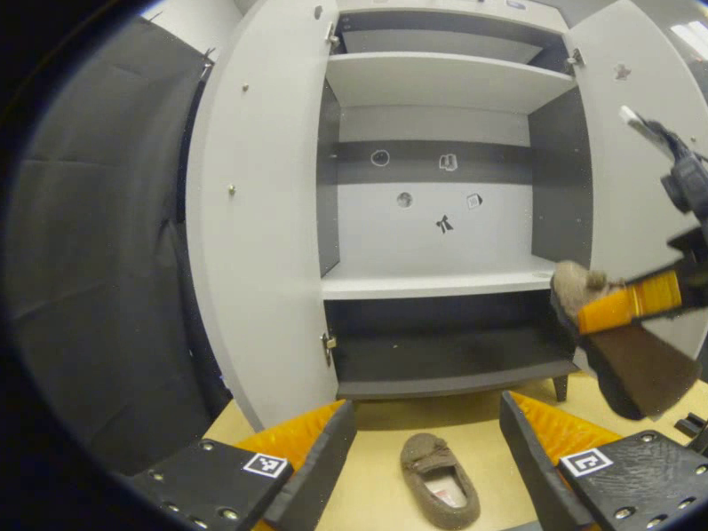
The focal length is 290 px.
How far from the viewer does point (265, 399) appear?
0.21m

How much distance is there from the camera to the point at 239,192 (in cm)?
19.6

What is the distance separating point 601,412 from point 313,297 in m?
0.56

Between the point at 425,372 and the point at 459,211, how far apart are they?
1.366 ft

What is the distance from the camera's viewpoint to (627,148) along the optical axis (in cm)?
22.7

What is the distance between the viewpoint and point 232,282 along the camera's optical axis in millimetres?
189

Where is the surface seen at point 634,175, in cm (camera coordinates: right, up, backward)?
(37.6, 14.5, -22.5)

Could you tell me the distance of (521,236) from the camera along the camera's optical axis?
23.93 inches

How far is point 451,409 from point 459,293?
0.27 metres

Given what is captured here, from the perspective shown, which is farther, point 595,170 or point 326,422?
point 595,170

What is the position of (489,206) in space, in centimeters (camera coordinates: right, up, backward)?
(31.6, 16.2, -60.6)

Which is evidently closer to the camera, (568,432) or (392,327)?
(568,432)

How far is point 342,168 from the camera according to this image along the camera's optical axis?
2.074 ft

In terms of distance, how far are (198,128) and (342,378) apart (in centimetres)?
44.4

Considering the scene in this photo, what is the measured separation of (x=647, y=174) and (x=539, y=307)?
1.399 ft

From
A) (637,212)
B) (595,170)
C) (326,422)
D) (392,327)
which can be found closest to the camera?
(326,422)

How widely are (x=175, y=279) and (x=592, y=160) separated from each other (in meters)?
1.28

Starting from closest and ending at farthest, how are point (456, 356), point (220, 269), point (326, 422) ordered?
point (326, 422) → point (220, 269) → point (456, 356)

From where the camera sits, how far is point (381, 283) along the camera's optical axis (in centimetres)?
44.5

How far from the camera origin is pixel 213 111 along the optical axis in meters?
0.14

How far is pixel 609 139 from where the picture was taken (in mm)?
262

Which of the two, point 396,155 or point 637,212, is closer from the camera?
point 637,212

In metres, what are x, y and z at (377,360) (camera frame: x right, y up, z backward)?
(0.038, -0.202, -0.506)
